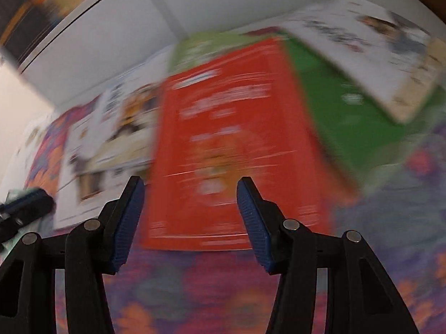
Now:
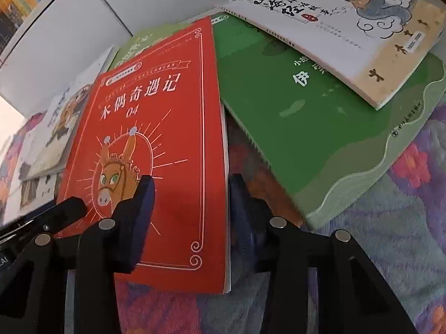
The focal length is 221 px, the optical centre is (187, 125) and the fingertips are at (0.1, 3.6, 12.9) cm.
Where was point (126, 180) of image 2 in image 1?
[232, 171]
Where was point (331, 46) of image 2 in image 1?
[370, 75]
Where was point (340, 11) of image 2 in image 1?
[375, 44]
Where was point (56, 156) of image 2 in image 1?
[133, 151]
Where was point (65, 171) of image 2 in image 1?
[147, 165]
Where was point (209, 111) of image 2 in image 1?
[296, 120]
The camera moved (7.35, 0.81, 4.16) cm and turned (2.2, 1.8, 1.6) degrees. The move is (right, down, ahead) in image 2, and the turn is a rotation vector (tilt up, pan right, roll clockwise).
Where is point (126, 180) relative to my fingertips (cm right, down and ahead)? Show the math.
In image 1: (232, 171)
Lens distortion: small
With the camera's turn undone = (232, 171) rotated by (-2.2, -1.8, -1.6) degrees = (227, 178)
Disparity in x = 227 - 126 = 101 px
Pixels from centre = 227 - 187 = 40 px
Depth = (focal length · move right - pixels from centre · move ahead) / disparity = (221 · 7.35 - 40 · 4.16) / 101 = (1624.35 - 166.4) / 101 = 1457.95 / 101 = 14.4 cm
Right of the camera ≈ -4.2 cm
Down from the camera ≈ 3.7 cm
From the fingertips = (right, down, depth) - fingertips = (-4.2, 3.7, 14.4) - (0.1, 3.6, 12.9) = (-4.3, 0.1, 1.5) cm
Between the fingers? maybe
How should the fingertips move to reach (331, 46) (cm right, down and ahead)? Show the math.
In image 1: (370, 75)
Lens distortion: too large to triangulate
Estimated depth ≈ 12.6 cm
Right of the camera ≈ 10.3 cm
Down from the camera ≈ -5.7 cm
From the fingertips = (right, down, depth) - fingertips = (10.3, -5.7, 12.6) - (0.1, 3.6, 12.9) = (10.2, -9.3, -0.3) cm
Between the fingers? no
